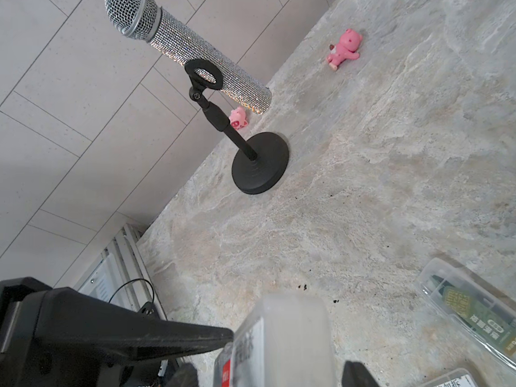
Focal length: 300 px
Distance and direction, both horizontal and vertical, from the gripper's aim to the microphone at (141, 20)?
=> Shift it 5.5 inches left and 4.2 inches up.
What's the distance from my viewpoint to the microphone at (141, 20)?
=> It's 12.7 inches away.
